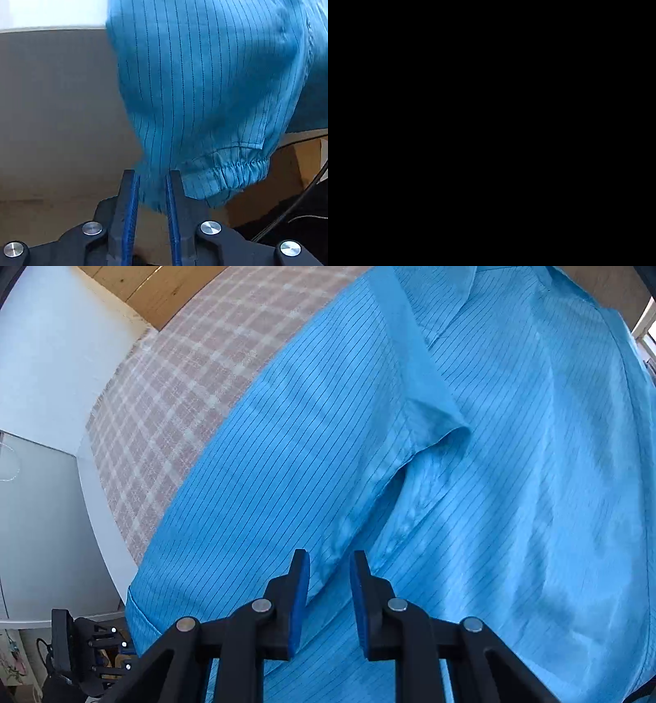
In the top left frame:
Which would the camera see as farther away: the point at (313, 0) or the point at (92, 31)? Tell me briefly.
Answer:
The point at (313, 0) sits farther back.
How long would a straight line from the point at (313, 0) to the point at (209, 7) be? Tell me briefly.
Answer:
Around 0.135 m, point to point.
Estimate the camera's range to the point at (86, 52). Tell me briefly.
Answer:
Somewhere near 0.103 m.
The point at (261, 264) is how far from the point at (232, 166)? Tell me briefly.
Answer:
roughly 0.065 m
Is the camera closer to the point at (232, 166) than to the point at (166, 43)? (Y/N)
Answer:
N
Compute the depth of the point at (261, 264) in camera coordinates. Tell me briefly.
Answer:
Looks like 0.067 m.
